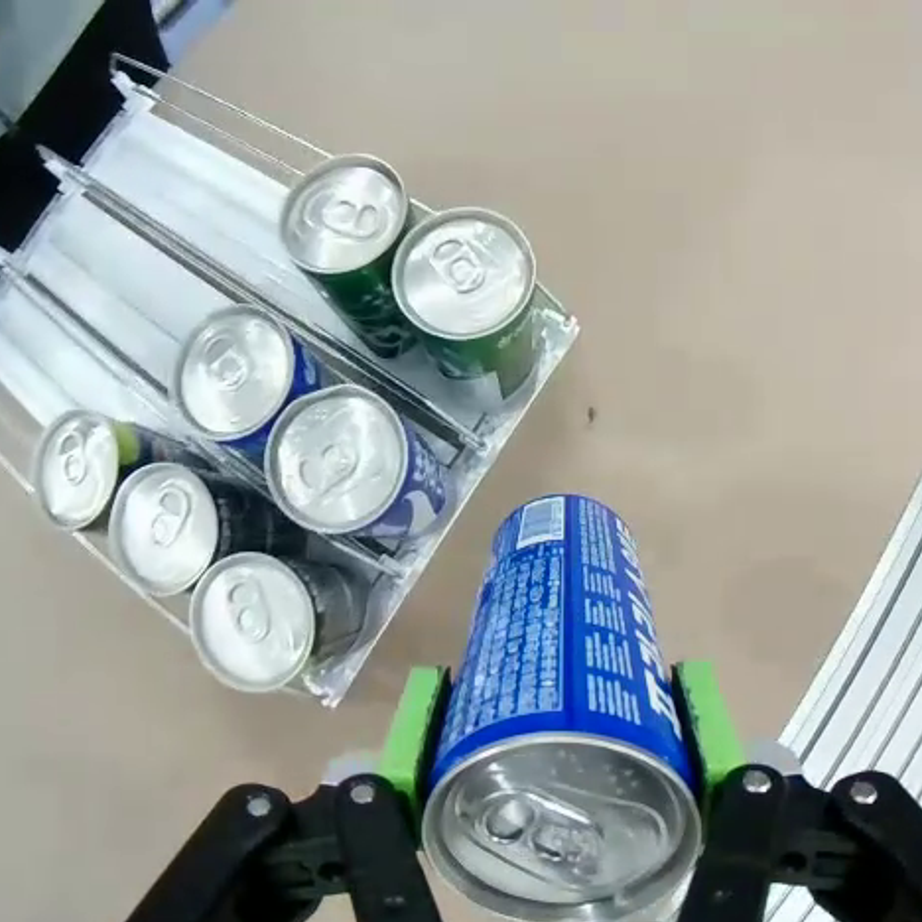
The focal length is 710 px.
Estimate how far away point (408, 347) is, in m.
0.362
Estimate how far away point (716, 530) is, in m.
0.383
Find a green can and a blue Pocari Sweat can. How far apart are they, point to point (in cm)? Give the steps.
Green can: pixel (463, 276), depth ≈ 24.9 cm
Blue Pocari Sweat can: pixel (558, 818), depth ≈ 10.9 cm
Gap in the image plane ≈ 13.5 cm
Depth gap = 24.9 - 10.9 = 14.0 cm
Distance = √(gap in the image plane² + depth gap²) = √(13.5² + 14.0²) = 19.4 cm
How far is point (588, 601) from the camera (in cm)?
14.7
